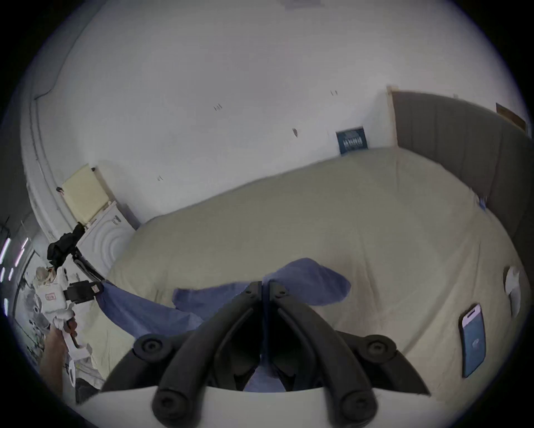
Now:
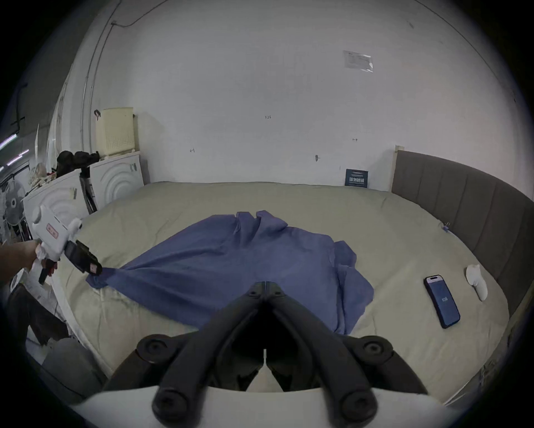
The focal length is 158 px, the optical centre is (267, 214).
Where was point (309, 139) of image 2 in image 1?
[278, 113]
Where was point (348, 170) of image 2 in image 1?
[339, 134]
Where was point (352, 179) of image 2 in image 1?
[347, 143]
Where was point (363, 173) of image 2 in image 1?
[357, 131]
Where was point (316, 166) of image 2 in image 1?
[298, 141]
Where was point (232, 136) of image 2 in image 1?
[190, 147]
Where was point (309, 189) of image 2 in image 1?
[298, 179]
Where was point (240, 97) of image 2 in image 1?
[178, 101]
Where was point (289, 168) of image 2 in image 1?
[268, 156]
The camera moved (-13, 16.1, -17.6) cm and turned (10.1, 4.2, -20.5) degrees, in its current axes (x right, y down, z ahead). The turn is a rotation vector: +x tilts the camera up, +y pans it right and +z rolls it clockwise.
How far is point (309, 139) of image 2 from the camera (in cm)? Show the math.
Match in image 1: (278, 113)
Lens distortion: too large to triangulate
Depth by eye: about 97.9 cm
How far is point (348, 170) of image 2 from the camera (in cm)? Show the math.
Match in image 1: (339, 134)
Lens distortion: too large to triangulate
Depth by eye: about 101.2 cm
